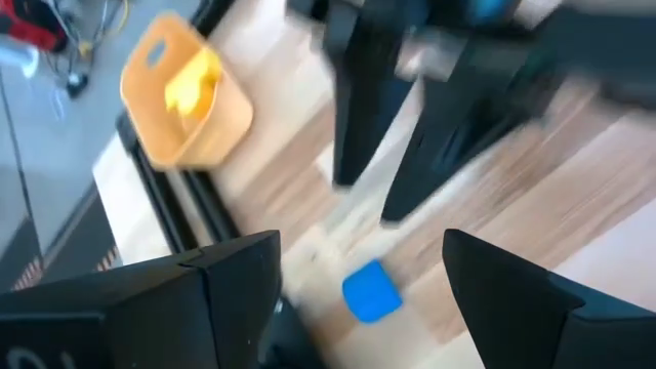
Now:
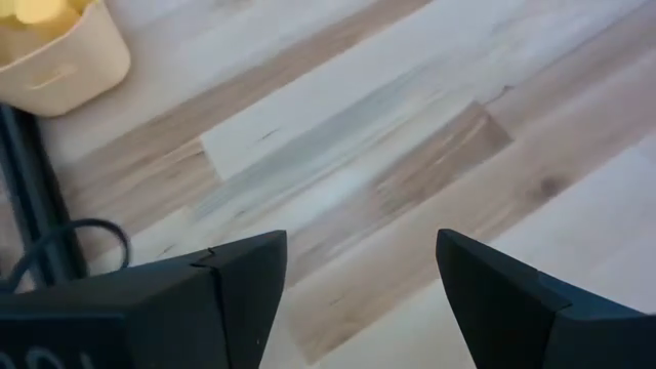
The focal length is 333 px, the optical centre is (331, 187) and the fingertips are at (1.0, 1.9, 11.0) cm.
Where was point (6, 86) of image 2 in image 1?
[187, 160]
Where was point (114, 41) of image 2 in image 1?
[238, 100]
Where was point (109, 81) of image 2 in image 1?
[243, 131]
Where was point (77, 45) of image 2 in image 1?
[217, 117]
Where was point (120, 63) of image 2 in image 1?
[246, 114]
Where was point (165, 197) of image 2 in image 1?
[303, 215]
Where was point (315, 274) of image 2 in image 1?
[433, 269]
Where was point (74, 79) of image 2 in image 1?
[222, 139]
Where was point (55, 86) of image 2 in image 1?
[213, 148]
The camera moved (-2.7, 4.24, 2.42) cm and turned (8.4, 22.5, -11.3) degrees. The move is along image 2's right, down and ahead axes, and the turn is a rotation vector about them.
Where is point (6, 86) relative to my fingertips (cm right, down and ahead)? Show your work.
In image 1: (187, 160)
Lens distortion: small
With the camera's turn undone = (187, 160) rotated by (-8.4, -22.5, 11.3) degrees = (-2, 157)
Shift in y = 157 − 86 = 71 px
Pixels from centre = 157 − 187 = -30 px
Depth = (focal length × move down − pixels from centre × move ahead) ÷ shift = (333 × 4.24 − (-30) × 2.42) ÷ 71 = (1411.92 − (-72.6)) ÷ 71 = 1484.52 ÷ 71 = 20.9 cm
Right of the camera ≈ -20.6 cm
Down from the camera ≈ -6.4 cm
Offset = (right, down, depth) − fingertips = (-20.6, -6.4, 20.9) − (1.0, 1.9, 11.0) = (-21.6, -8.3, 9.9) cm
Would closing now pinch that exact spot? no
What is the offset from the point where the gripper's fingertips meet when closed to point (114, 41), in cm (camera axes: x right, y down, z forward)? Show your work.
In image 1: (238, 100)
Lens distortion: small
With the camera's turn undone = (238, 100) rotated by (-8.4, -22.5, 11.3) degrees = (97, 105)
Shift in y = 105 − 41 = 64 px
Pixels from centre = 105 − 187 = -82 px
Depth = (focal length × move down − pixels from centre × move ahead) ÷ shift = (333 × 4.24 − (-82) × 2.42) ÷ 64 = (1411.92 − (-198.44)) ÷ 64 = 1610.36 ÷ 64 = 25.2 cm
Right of the camera ≈ -16.7 cm
Down from the camera ≈ -11.2 cm
Offset = (right, down, depth) − fingertips = (-16.7, -11.2, 25.2) − (1.0, 1.9, 11.0) = (-17.7, -13.1, 14.2) cm
Would closing now pinch that exact spot? no
